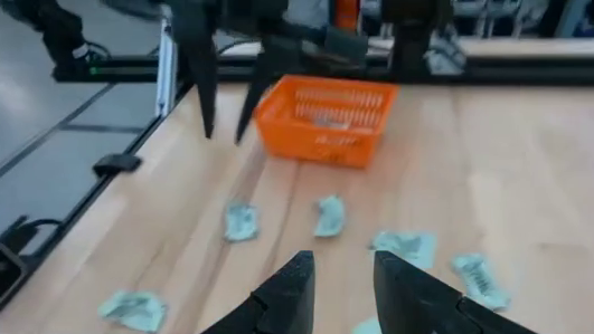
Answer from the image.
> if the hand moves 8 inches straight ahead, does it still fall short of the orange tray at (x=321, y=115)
Yes.
